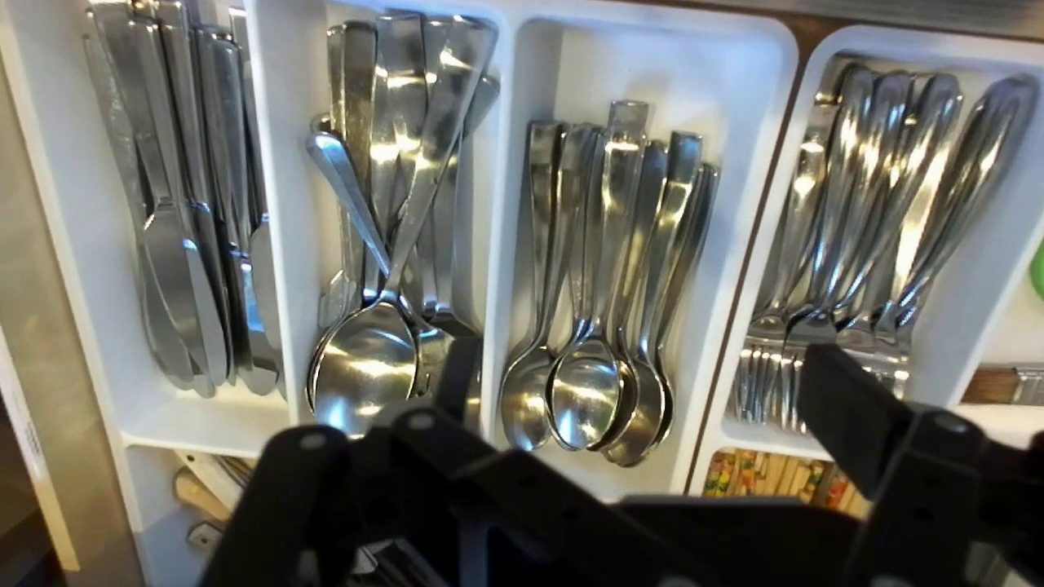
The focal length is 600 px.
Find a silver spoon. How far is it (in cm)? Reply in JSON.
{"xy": [592, 377], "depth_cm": 34.8}
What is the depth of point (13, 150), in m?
0.30
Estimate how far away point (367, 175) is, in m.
0.33
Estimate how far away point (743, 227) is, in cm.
28.6
